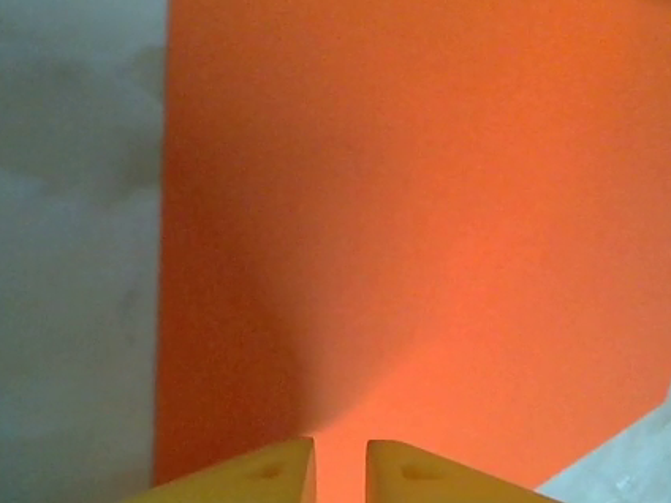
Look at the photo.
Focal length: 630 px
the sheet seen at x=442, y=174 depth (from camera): 98 millimetres
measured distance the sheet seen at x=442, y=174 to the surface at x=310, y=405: 42 millimetres
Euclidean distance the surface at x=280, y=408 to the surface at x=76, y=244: 42 millimetres
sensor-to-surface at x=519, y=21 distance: 97 millimetres
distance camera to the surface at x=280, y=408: 94 millimetres
